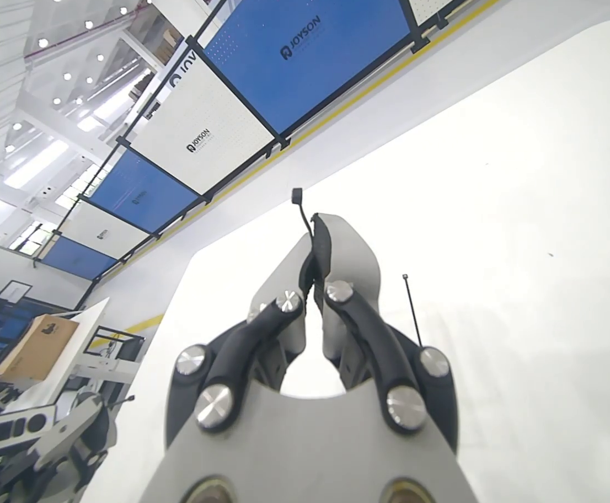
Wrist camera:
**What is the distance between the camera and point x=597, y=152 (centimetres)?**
21 centimetres

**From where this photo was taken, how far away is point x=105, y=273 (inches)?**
160 inches

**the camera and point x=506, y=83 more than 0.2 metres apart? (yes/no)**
yes

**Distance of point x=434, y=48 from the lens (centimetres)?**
149 centimetres

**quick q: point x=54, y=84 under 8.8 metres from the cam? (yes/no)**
yes

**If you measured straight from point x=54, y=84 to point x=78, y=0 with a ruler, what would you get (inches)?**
56 inches

